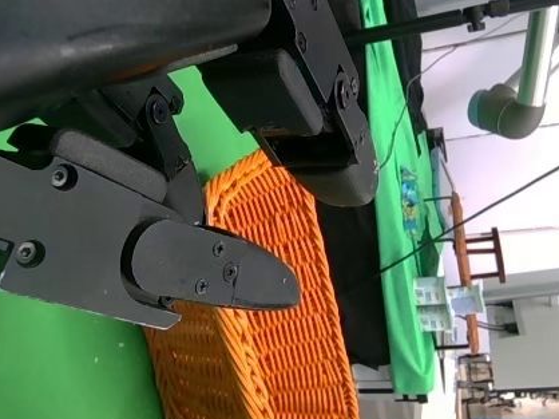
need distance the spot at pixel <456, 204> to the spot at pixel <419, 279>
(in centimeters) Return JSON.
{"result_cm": 30.0}

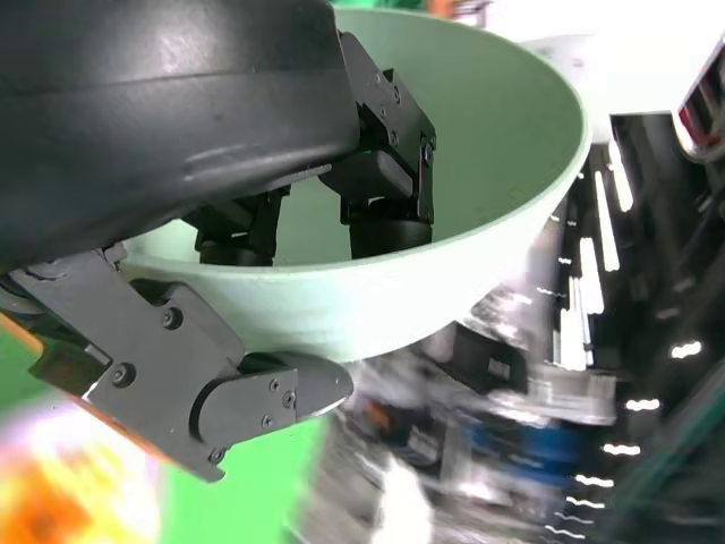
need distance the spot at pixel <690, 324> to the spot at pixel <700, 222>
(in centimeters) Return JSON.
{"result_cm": 83.0}

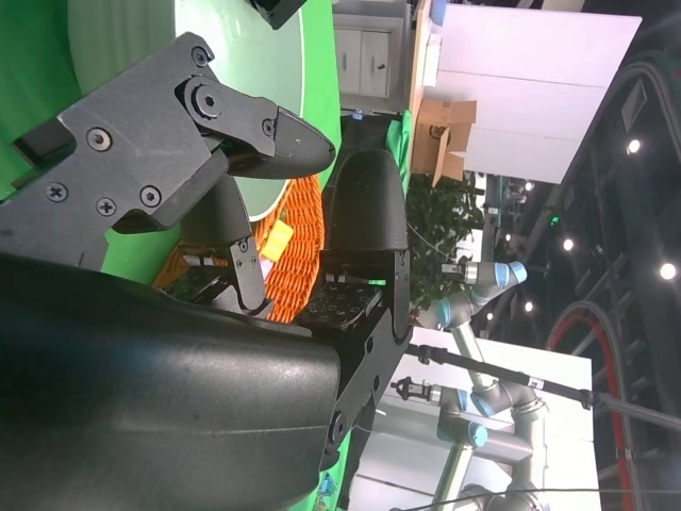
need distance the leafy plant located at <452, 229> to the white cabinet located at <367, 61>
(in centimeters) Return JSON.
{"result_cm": 253.5}

